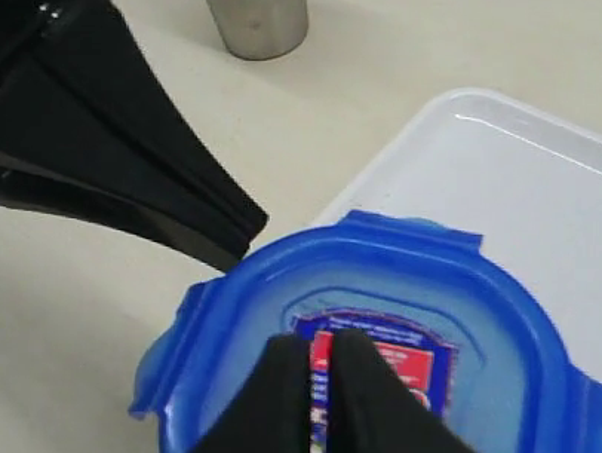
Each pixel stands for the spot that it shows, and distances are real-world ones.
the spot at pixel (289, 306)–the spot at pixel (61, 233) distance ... 0.302 m
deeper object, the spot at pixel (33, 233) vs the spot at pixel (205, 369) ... the spot at pixel (33, 233)
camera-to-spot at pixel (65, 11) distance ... 0.180 m
